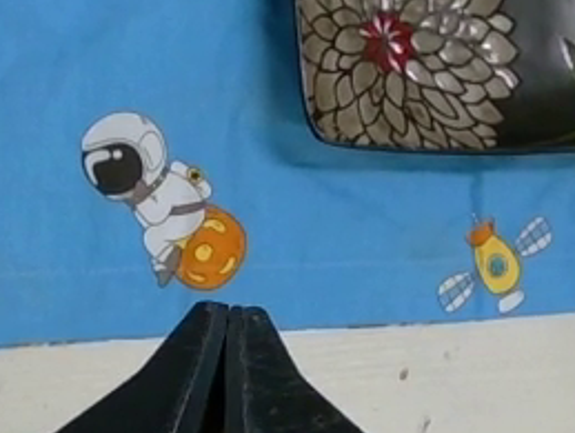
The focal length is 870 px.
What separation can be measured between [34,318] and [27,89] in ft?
0.295

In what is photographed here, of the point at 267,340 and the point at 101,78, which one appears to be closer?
the point at 267,340

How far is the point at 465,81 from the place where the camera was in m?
0.407

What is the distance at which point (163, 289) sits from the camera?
358 mm

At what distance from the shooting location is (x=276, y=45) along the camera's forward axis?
1.245 feet

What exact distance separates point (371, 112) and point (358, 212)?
0.046 meters

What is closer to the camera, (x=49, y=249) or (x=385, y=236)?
(x=49, y=249)

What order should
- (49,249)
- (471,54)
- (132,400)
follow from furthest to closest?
(471,54)
(49,249)
(132,400)

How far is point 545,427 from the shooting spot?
0.433m

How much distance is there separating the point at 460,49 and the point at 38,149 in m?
0.198

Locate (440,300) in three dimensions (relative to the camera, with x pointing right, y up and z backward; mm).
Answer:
(72, -40, -410)

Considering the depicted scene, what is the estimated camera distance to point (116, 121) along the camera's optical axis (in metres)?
0.352

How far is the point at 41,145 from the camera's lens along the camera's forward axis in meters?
0.340

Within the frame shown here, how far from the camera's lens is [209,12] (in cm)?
36.8

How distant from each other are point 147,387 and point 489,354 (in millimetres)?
342

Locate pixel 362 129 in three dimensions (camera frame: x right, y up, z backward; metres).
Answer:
(0.032, 0.037, -0.372)

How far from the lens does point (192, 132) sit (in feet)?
1.196

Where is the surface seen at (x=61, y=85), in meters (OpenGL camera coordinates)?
(-0.090, 0.052, -0.344)

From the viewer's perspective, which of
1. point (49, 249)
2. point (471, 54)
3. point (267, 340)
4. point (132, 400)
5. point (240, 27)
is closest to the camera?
point (132, 400)

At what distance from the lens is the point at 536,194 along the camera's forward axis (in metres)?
0.431

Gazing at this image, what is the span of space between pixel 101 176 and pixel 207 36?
0.075 meters

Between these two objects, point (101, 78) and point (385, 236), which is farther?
point (385, 236)

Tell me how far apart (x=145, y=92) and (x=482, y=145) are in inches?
5.98
